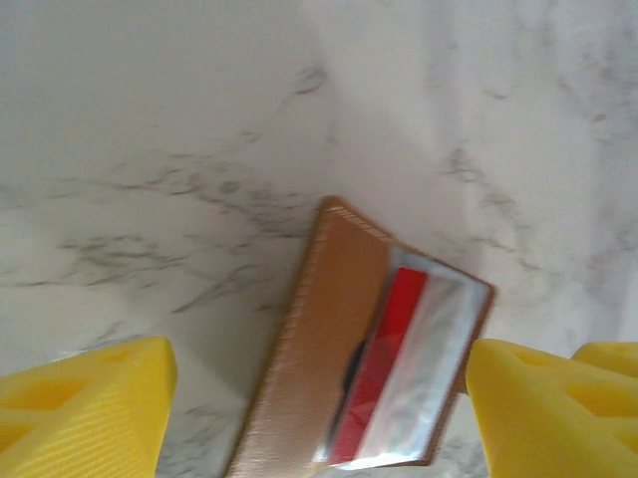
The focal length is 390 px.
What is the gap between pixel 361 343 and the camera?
141 mm

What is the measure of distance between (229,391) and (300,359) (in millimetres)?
39

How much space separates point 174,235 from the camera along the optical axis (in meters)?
0.11

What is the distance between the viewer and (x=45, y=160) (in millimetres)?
92

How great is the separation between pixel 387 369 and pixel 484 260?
9.2 cm

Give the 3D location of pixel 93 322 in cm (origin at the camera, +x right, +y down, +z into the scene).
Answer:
(-6.2, 2.3, 10.6)

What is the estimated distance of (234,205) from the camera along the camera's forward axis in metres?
0.12

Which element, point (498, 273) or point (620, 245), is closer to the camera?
point (498, 273)

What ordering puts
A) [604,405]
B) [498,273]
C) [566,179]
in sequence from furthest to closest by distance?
[566,179] → [498,273] → [604,405]

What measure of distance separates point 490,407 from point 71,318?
0.11 metres

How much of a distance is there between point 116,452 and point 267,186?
83mm

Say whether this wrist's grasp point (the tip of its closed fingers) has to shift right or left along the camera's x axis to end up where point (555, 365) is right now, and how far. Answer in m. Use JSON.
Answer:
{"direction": "right", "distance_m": 0.045}

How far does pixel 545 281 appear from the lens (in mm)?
260

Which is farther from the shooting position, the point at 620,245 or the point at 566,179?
the point at 620,245

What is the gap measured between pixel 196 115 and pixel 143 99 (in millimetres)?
14

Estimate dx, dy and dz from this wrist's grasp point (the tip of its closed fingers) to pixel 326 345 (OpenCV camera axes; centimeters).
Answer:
(0.2, 0.4, 2.7)

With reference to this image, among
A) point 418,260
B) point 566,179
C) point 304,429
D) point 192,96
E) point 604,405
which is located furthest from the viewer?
point 566,179

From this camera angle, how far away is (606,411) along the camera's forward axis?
69 millimetres

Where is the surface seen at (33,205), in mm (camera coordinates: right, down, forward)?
(-68, -8, 93)

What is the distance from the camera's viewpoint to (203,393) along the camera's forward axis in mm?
131

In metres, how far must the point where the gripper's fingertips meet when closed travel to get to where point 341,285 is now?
0.03

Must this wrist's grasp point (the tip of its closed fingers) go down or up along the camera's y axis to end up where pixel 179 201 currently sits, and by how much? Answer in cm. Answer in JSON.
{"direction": "up", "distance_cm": 4.0}

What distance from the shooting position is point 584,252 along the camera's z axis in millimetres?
288

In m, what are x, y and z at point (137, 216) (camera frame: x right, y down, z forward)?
(-0.050, -0.006, 0.107)

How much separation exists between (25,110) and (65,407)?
0.223 feet

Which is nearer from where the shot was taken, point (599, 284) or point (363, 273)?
point (363, 273)

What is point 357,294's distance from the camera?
0.13 metres
